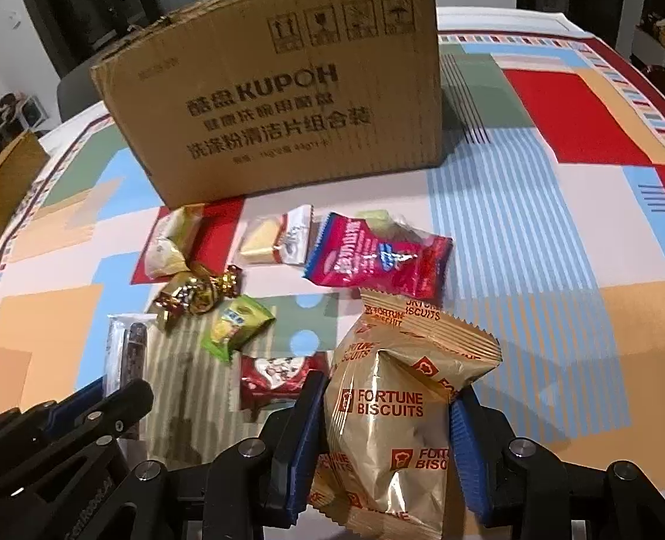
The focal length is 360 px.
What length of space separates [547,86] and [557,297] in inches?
10.61

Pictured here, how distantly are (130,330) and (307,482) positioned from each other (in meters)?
0.142

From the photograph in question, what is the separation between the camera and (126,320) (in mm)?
177

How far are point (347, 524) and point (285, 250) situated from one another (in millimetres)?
170

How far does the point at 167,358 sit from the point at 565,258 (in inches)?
10.35

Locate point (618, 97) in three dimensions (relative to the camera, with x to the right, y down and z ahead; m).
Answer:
(0.308, -0.201, 0.275)

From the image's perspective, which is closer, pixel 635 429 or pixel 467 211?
pixel 635 429

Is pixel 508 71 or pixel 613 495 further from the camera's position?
pixel 508 71

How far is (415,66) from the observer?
0.611 feet

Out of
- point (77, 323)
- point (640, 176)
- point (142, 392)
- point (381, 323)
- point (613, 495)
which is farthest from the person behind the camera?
point (77, 323)

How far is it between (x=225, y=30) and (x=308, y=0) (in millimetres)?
51

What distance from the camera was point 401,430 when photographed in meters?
0.090

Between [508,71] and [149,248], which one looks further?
[508,71]

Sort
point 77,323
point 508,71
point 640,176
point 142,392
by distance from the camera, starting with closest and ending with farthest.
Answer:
point 142,392 → point 640,176 → point 77,323 → point 508,71

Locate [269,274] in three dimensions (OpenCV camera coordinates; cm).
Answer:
(-4.1, 0.3, 23.5)

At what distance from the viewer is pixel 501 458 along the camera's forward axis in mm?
68

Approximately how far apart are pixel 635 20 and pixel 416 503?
2.727 m

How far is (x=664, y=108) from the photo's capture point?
25.2 centimetres

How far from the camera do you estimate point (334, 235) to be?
208mm

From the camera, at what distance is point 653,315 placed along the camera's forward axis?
0.494ft

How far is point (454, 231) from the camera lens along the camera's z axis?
0.220m

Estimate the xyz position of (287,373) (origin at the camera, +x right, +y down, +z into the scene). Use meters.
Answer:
(-0.023, 0.051, 0.173)

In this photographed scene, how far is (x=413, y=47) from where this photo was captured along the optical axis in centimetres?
17.6
